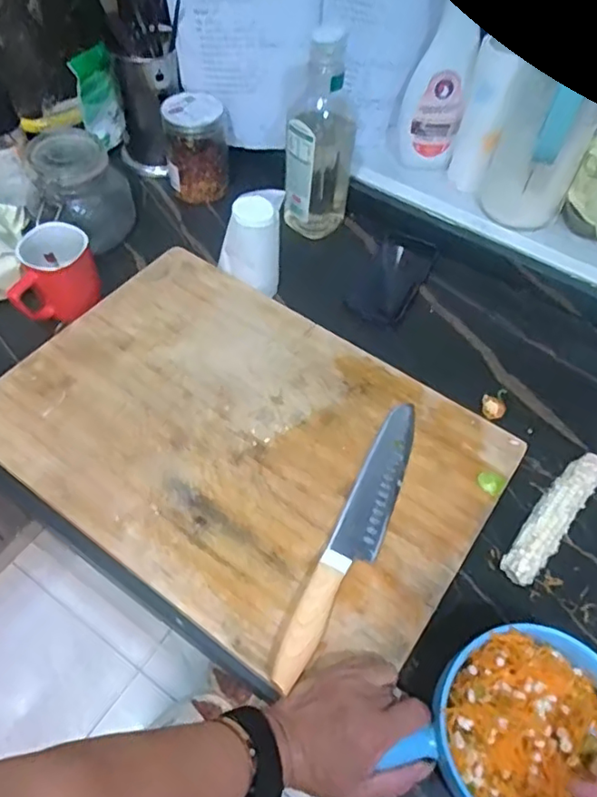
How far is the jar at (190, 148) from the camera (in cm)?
79.8
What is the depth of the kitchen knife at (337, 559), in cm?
54.1
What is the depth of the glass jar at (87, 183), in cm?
73.2
